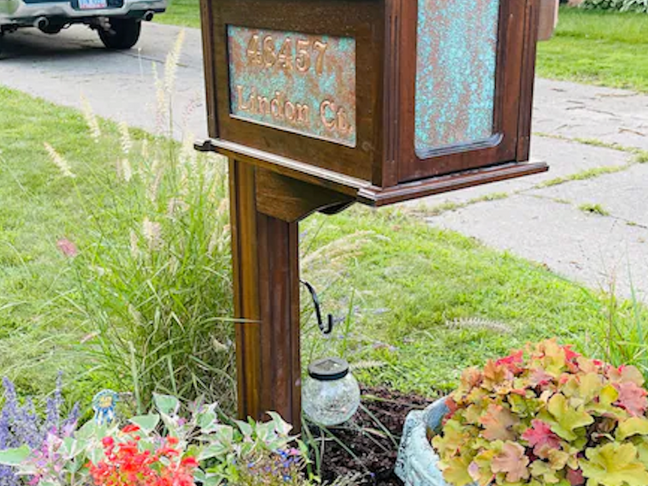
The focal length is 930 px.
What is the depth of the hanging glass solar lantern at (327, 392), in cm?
253.5
